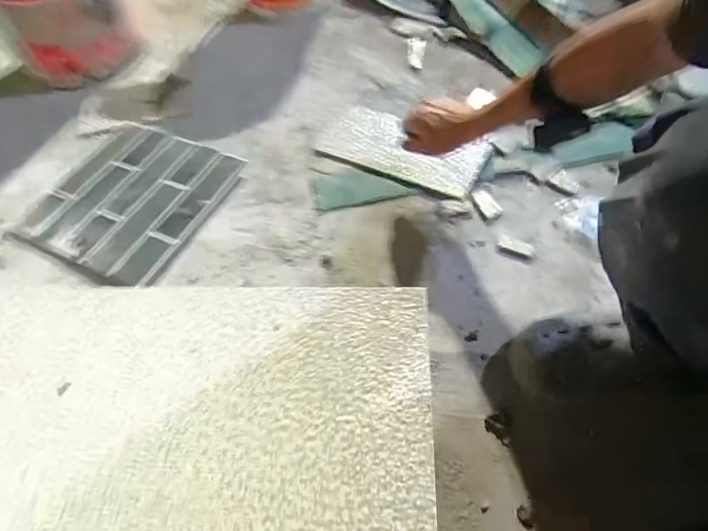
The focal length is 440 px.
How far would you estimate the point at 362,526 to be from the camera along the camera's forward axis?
0.395 metres

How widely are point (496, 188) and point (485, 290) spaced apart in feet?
0.649

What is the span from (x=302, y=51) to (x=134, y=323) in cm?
71.8

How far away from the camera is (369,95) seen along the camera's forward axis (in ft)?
2.900

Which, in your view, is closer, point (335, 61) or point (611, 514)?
point (611, 514)

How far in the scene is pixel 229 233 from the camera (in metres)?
0.715

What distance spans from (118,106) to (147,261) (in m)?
0.479

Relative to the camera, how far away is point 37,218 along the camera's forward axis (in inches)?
30.64

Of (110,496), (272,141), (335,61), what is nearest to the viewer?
(110,496)

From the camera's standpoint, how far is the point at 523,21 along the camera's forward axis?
95.3 cm

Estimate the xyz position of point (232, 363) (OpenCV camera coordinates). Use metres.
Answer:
(-0.135, 0.110, 0.495)

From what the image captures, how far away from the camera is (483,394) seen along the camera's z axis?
0.546 m

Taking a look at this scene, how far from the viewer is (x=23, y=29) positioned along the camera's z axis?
0.900 meters

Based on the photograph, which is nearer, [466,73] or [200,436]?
[200,436]

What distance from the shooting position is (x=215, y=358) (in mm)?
500

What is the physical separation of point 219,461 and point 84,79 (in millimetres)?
975

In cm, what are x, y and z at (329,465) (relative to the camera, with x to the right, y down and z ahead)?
(-2.3, 19.4, 42.6)

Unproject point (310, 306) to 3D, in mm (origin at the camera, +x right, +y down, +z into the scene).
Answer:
(-52, 49, 529)

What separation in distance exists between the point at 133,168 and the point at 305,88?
0.378m

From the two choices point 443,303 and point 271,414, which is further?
point 443,303

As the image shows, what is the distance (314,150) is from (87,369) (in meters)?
0.504

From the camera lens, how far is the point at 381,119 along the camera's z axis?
82.1 cm

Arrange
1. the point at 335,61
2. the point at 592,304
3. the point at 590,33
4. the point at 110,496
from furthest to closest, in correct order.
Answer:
the point at 335,61 → the point at 592,304 → the point at 590,33 → the point at 110,496
